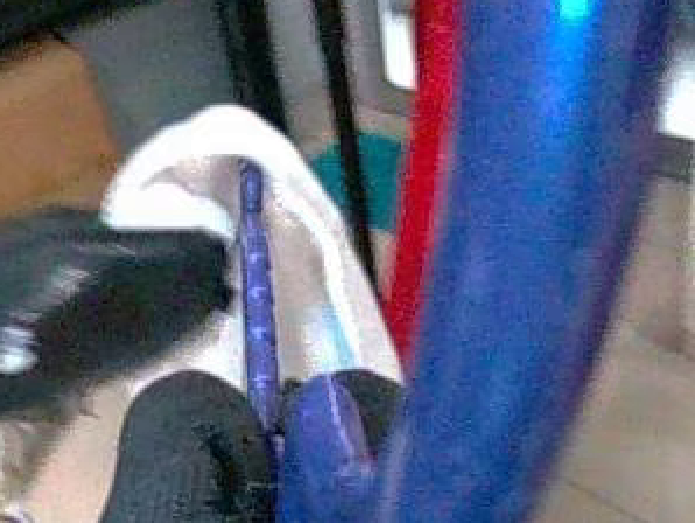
- Report the point-to-point distance between point (x=495, y=335) and point (x=497, y=15). [cm] Roughly is fine. Format: JSON
- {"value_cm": 2}
- Say the depth of point (x=257, y=496). [cm] Roughly is fine. Format: JSON
- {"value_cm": 7}
- Could you estimate how far point (x=103, y=323) is from the camera in cm? Roughly is fine. Format: JSON
- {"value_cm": 14}
- Is point (x=157, y=281) less than 40cm out from the lens? Format: JSON
- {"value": true}
- Work out how far point (x=257, y=496) is from point (x=479, y=31). [cm] Roughly is fine. Format: JSON
- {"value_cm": 4}
- Measure point (x=481, y=120) to point (x=157, y=281), straight line. [cm] Roughly is fine. Format: JSON
- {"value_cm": 10}
- What depth would a depth sensor at the camera report for point (x=479, y=31) in cm? Roughly is fine. Format: JSON
- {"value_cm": 6}
